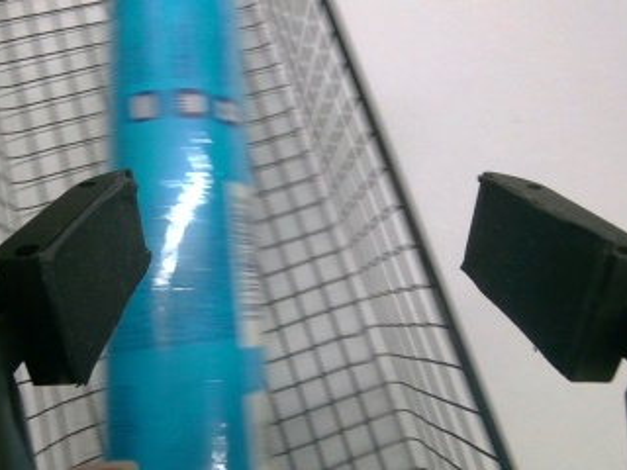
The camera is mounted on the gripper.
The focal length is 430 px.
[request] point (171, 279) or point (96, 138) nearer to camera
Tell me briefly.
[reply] point (171, 279)
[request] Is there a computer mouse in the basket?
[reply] No, there isn't.
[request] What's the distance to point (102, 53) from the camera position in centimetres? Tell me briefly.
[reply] About 21.6 centimetres from the camera.
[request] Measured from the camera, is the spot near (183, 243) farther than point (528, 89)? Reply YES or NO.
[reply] NO
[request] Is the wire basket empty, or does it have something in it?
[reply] It has something in it.
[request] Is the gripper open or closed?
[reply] The gripper is open, with a wide gap between its two black fingers.
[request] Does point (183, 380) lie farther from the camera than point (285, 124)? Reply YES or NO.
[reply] NO
